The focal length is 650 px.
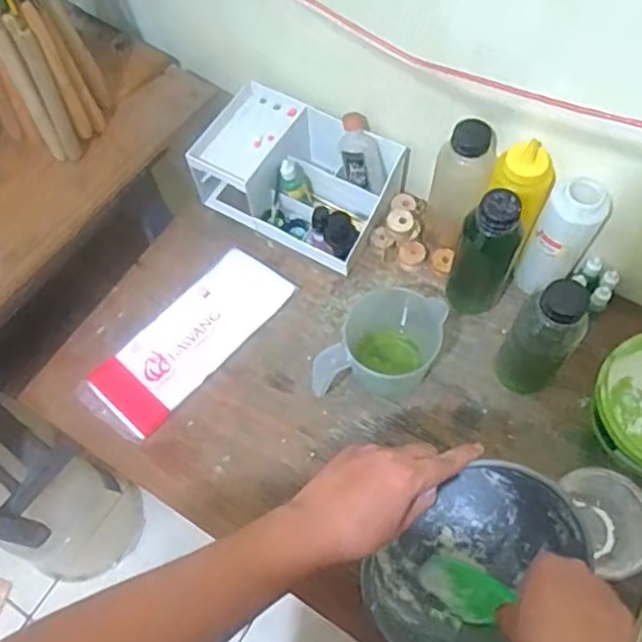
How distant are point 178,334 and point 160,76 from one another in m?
0.35

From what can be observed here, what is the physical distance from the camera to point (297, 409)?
74.9 cm

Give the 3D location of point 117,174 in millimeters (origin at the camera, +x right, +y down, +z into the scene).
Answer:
(-250, -179, 798)

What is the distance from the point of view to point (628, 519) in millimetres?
666

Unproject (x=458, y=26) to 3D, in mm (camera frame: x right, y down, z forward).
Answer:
(128, -274, 605)

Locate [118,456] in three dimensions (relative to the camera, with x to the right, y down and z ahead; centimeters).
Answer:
(-22.9, 15.3, 73.7)

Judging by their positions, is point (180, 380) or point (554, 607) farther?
point (180, 380)

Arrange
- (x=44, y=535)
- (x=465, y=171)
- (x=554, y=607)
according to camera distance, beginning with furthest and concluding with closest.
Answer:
1. (x=44, y=535)
2. (x=465, y=171)
3. (x=554, y=607)

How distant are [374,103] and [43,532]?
0.93m

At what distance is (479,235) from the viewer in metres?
0.67

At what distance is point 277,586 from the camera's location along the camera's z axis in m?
0.47

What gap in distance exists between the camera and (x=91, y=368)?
2.590 feet

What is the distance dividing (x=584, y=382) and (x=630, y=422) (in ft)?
0.21

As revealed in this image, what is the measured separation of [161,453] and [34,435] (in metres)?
0.50

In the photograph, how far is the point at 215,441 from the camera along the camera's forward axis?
2.429 feet

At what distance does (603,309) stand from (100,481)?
1.05 m

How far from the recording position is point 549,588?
48.8cm

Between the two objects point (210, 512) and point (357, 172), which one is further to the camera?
point (357, 172)

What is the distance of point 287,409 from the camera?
29.51 inches

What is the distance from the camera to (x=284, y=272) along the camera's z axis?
826 millimetres

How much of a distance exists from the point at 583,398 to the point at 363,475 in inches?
13.70

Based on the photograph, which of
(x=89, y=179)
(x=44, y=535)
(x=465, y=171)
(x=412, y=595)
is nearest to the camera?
(x=412, y=595)

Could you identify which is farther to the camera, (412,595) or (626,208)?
(626,208)
